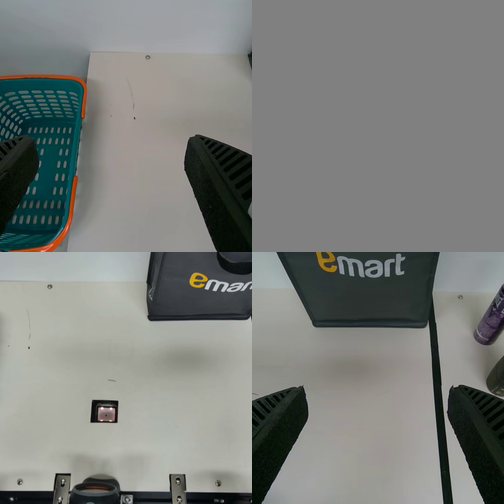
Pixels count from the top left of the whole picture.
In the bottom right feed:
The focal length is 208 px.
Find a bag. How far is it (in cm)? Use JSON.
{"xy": [366, 302], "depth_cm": 44.6}
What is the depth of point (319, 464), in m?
0.39
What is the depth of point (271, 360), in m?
0.49
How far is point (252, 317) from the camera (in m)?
0.54
